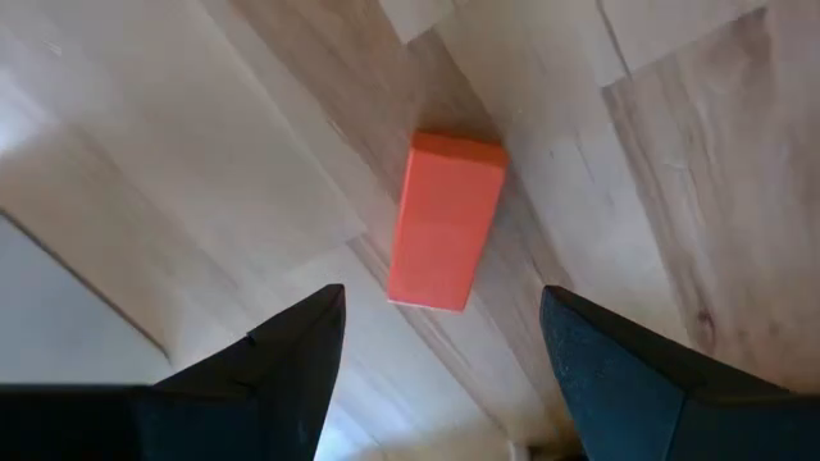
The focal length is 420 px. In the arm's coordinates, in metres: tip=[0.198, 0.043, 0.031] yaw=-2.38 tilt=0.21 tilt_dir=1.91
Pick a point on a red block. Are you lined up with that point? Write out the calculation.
Red block: pixel (447, 222)
Going straight down, the gripper lands at: (452, 239)
Gap right in the picture ≈ -0.002 m
Gap up in the picture ≈ 0.006 m
Picture right, in the arm's axes = (cos(yaw), sin(yaw)) = (cos(-2.38), sin(-2.38)) = (-0.724, -0.690)
Picture up, in the arm's axes = (-sin(yaw), cos(yaw)) = (0.690, -0.724)
Move = gap right * picture right + gap up * picture up = -0.002 * (-0.724, -0.690) + 0.006 * (0.690, -0.724) = (0.006, -0.003) m
Target = tip + move = (0.198, 0.043) + (0.006, -0.003) = (0.204, 0.040) m
Length of the move = sqrt(0.006^2 + (-0.003)^2) = 0.007 m
Lined up (within 0.02 m)? 0.007 < 0.02, so yes
